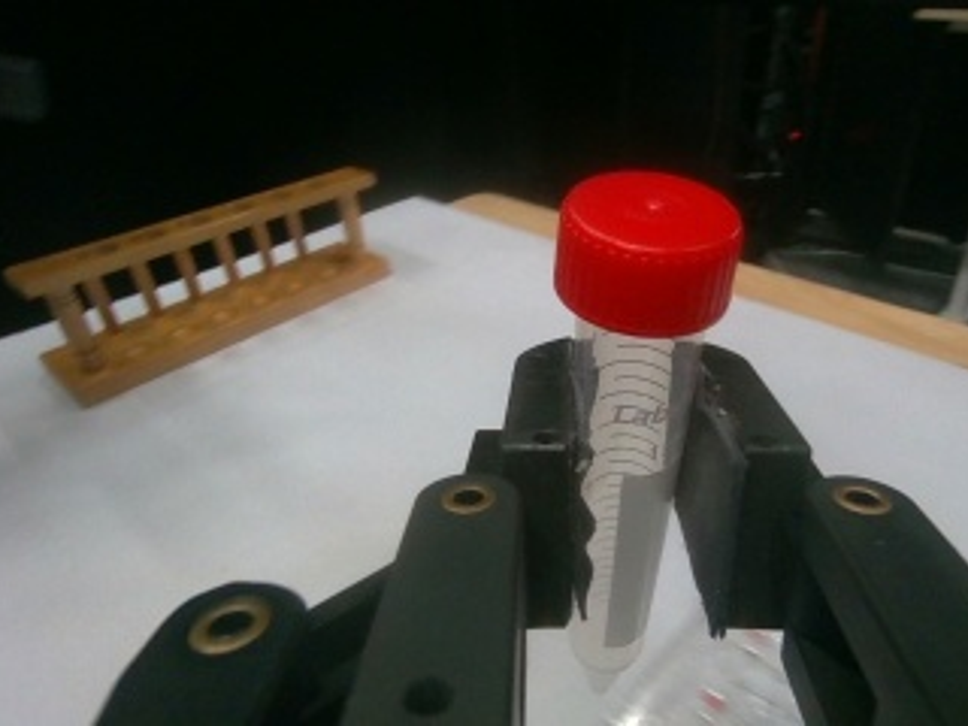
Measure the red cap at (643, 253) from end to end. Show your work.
Actual span ~ 1.9 cm
Edge pixels: (557, 245), (734, 262)
Apparent span = sqrt((734 - 557)**2 + (262 - 245)**2) = 178 px
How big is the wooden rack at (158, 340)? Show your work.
Actual span ~ 21.7 cm
Edge pixels: (63, 331), (362, 243)
Apparent span = sqrt((362 - 63)**2 + (331 - 243)**2) = 312 px
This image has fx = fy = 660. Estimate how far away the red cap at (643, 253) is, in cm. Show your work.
Depth = focal length * actual span / apparent span = 660 * 1.9 / 178 = 7.0 cm
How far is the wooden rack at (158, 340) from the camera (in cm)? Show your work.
Depth = focal length * actual span / apparent span = 660 * 21.7 / 312 = 45.9 cm
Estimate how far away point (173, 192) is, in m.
1.118
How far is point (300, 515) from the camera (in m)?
0.323
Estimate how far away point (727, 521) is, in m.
0.075
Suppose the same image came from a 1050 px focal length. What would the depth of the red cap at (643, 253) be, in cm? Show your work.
Depth = focal length * actual span / apparent span = 1050 * 1.9 / 178 = 11.2 cm
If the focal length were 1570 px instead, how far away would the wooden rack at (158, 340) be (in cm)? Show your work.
Depth = focal length * actual span / apparent span = 1570 * 21.7 / 312 = 109.2 cm
